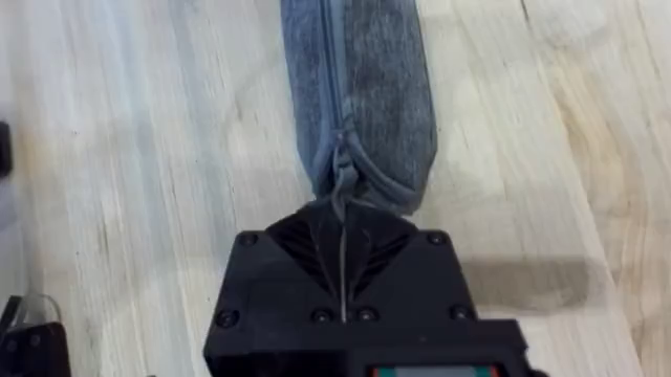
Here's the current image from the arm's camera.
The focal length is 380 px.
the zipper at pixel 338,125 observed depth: 0.200 m
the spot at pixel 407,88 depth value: 0.207 m
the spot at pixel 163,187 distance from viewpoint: 0.287 m
